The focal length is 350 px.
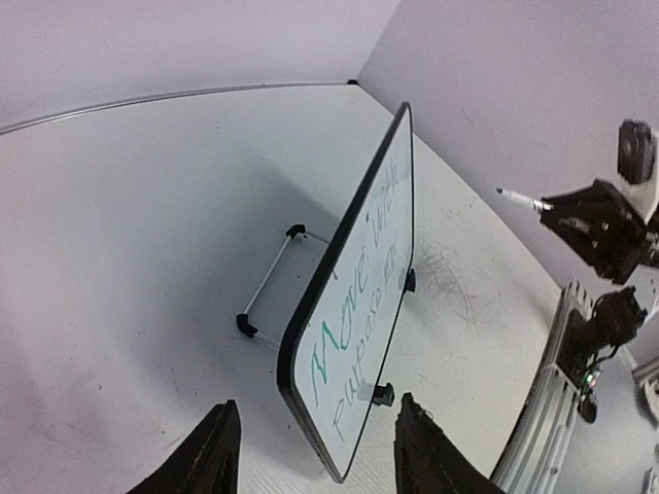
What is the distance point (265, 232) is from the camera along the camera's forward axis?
1.362ft

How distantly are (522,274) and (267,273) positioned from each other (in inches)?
19.91

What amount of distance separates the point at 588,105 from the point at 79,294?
87.3cm

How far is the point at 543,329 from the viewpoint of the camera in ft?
1.727

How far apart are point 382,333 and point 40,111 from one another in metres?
0.552

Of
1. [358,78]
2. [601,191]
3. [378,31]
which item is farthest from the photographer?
[358,78]

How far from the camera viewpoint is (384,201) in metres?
0.246

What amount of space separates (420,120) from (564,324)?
57.4 cm

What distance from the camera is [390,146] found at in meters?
0.246

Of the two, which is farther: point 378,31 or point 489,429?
point 378,31

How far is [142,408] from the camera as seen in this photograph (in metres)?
0.243

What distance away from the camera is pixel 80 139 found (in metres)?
0.383

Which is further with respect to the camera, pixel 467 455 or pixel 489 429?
pixel 489 429

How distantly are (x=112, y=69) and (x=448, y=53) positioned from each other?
696 millimetres

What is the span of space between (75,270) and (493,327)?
545 mm

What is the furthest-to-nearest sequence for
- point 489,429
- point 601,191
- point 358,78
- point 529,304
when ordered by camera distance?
1. point 358,78
2. point 529,304
3. point 489,429
4. point 601,191

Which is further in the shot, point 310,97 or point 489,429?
point 310,97

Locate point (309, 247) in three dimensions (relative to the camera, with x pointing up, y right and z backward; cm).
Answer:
(-0.8, -1.4, -42.9)

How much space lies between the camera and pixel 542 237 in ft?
2.248

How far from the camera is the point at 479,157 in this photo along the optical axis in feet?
2.417

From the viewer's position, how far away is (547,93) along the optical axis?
583 millimetres

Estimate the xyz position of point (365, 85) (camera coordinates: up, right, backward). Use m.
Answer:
(0.423, 0.121, -0.891)

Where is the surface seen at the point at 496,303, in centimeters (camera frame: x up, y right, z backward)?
(-10.1, 28.5, -51.4)
